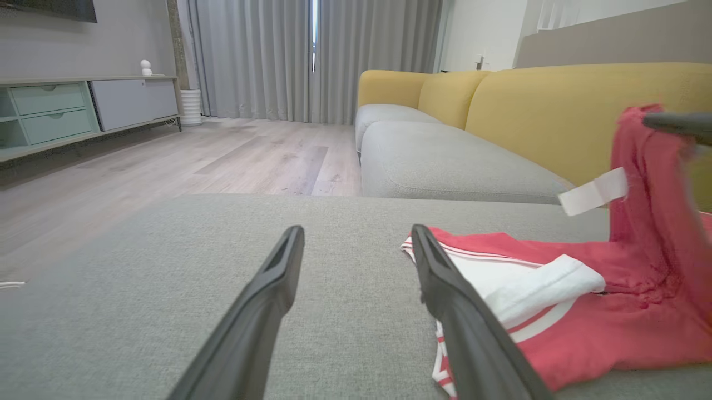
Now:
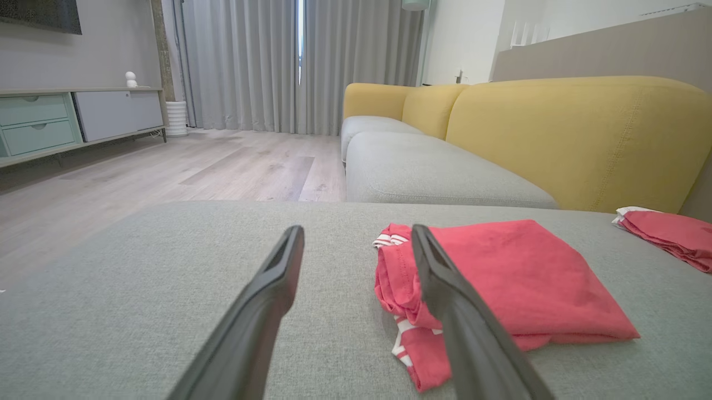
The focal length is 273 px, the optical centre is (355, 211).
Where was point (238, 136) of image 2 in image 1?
[252, 125]
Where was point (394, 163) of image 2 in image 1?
[414, 154]
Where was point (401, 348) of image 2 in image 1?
[442, 374]
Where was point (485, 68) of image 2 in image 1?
[509, 53]
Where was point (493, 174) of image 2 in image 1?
[520, 168]
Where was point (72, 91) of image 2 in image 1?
[88, 80]
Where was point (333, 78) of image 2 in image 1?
[347, 65]
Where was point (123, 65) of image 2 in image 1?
[137, 53]
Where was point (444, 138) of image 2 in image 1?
[463, 127]
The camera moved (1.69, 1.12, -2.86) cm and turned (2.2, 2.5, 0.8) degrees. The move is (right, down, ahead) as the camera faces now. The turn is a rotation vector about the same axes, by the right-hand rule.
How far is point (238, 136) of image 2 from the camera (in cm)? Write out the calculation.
In image 1: (252, 125)
Lens distortion: small
With the camera's turn undone = (252, 125) rotated by (-2.2, -2.5, -0.8) degrees = (238, 137)
Shift in y = 137 − 136 = 1 px, too small to triangulate
Depth ≈ 303.2 cm
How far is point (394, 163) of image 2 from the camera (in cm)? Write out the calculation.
In image 1: (414, 154)
Lens distortion: small
With the camera's turn undone = (414, 154) rotated by (-2.2, -2.5, -0.8) degrees = (401, 165)
Shift in x = 401 − 394 = 7 px, too small to triangulate
Depth ≈ 85.4 cm
